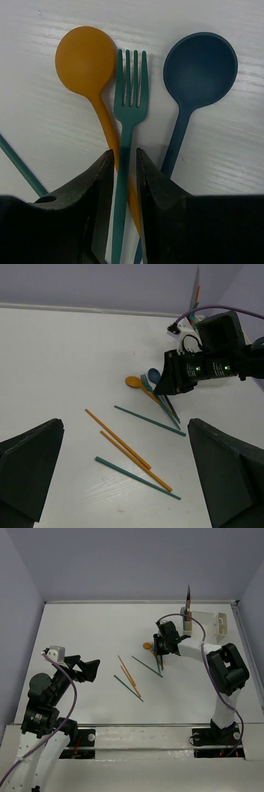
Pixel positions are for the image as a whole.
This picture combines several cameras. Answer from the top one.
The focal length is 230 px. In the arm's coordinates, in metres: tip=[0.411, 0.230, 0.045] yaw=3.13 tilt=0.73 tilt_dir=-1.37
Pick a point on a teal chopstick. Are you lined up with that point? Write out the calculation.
Teal chopstick: pixel (8, 149)
Spot straight below the gripper: (127, 150)
Offset right in the image ≈ -0.096 m
Offset up in the image ≈ -0.004 m
Image right, in the arm's axes = (cos(yaw), sin(yaw)) = (cos(3.13), sin(3.13)) = (-1.000, 0.012)
Image up, in the arm's axes = (-sin(yaw), cos(yaw)) = (-0.012, -1.000)
Move = offset right × image right + offset up × image up = -0.096 × (-1.000, 0.012) + (-0.004) × (-0.012, -1.000) = (0.096, 0.003) m
Goal = tip + move = (0.411, 0.230) + (0.096, 0.003) = (0.507, 0.233) m
Distance to move = √(0.096² + 0.003²) = 0.096 m
Lined up (within 0.02 m)? 0.096 ≥ 0.02, so no
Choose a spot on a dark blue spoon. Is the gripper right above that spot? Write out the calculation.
Dark blue spoon: pixel (200, 60)
Spot straight below the gripper: (127, 150)
Offset right in the image ≈ 0.045 m
Offset up in the image ≈ 0.057 m
Image right, in the arm's axes = (cos(yaw), sin(yaw)) = (cos(3.13), sin(3.13)) = (-1.000, 0.012)
Image up, in the arm's axes = (-sin(yaw), cos(yaw)) = (-0.012, -1.000)
Move = offset right × image right + offset up × image up = 0.045 × (-1.000, 0.012) + 0.057 × (-0.012, -1.000) = (-0.046, -0.056) m
Goal = tip + move = (0.411, 0.230) + (-0.046, -0.056) = (0.365, 0.174) m
Distance to move = √((-0.046)² + (-0.056)²) = 0.072 m
Lined up (within 0.02 m)? 0.072 ≥ 0.02, so no
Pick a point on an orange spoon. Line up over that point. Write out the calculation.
Orange spoon: pixel (85, 55)
Spot straight below the gripper: (127, 150)
Offset right in the image ≈ -0.025 m
Offset up in the image ≈ 0.063 m
Image right, in the arm's axes = (cos(yaw), sin(yaw)) = (cos(3.13), sin(3.13)) = (-1.000, 0.012)
Image up, in the arm's axes = (-sin(yaw), cos(yaw)) = (-0.012, -1.000)
Move = offset right × image right + offset up × image up = -0.025 × (-1.000, 0.012) + 0.063 × (-0.012, -1.000) = (0.024, -0.063) m
Goal = tip + move = (0.411, 0.230) + (0.024, -0.063) = (0.435, 0.167) m
Distance to move = √(0.024² + (-0.063)²) = 0.067 m
Lined up already (within 0.02 m)? 0.067 ≥ 0.02, so no
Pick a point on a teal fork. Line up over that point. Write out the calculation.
Teal fork: pixel (131, 93)
Spot straight below the gripper: (127, 150)
Offset right in the image ≈ 0.003 m
Offset up in the image ≈ 0.038 m
Image right, in the arm's axes = (cos(yaw), sin(yaw)) = (cos(3.13), sin(3.13)) = (-1.000, 0.012)
Image up, in the arm's axes = (-sin(yaw), cos(yaw)) = (-0.012, -1.000)
Move = offset right × image right + offset up × image up = 0.003 × (-1.000, 0.012) + 0.038 × (-0.012, -1.000) = (-0.003, -0.038) m
Goal = tip + move = (0.411, 0.230) + (-0.003, -0.038) = (0.408, 0.192) m
Distance to move = √((-0.003)² + (-0.038)²) = 0.038 m
Lined up already (within 0.02 m)? 0.038 ≥ 0.02, so no
